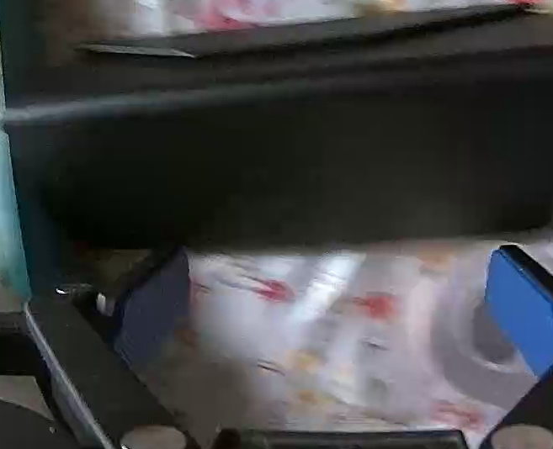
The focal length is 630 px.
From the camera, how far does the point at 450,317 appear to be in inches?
7.50

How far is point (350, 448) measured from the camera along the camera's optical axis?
0.07 metres

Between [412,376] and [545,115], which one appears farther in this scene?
[412,376]

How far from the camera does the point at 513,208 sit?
17.1cm

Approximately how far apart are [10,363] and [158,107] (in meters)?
0.09

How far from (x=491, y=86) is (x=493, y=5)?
0.06 meters

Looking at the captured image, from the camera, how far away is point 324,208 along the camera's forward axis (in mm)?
181

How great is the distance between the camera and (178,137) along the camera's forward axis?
167 millimetres

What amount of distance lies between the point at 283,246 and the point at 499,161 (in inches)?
2.91

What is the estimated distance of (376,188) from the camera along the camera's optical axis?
0.17 meters

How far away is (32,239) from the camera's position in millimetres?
187

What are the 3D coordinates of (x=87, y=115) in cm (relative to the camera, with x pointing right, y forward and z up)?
(-5.2, 16.7, 2.8)

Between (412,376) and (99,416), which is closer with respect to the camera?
(99,416)

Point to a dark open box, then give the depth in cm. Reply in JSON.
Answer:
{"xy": [286, 144], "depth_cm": 16.4}

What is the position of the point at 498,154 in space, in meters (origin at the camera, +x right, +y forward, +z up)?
(0.058, 0.158, 0.018)

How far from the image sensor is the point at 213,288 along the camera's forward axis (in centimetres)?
20.7

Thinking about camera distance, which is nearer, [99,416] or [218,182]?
[99,416]

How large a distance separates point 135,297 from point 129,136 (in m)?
0.07
